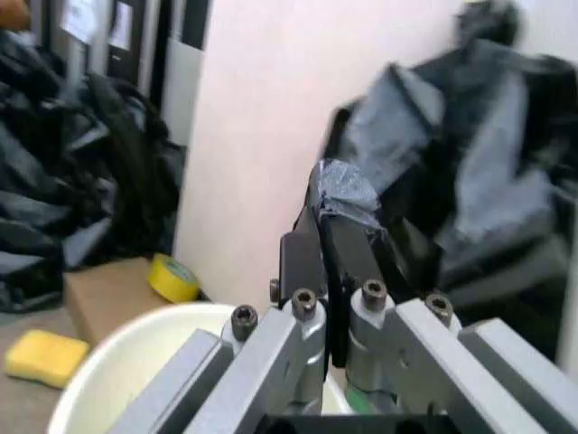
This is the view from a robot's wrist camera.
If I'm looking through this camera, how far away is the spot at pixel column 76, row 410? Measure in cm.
Roughly 20.7 cm.
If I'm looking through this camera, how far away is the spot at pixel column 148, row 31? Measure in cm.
Roughly 100.8 cm.
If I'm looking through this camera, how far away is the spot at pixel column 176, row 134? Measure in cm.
Roughly 107.4 cm.
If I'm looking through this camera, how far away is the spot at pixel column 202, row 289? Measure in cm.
Roughly 76.8 cm.
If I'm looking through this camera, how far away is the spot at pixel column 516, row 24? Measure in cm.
Roughly 34.9 cm.
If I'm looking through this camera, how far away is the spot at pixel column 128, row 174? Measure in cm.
Roughly 76.0 cm.
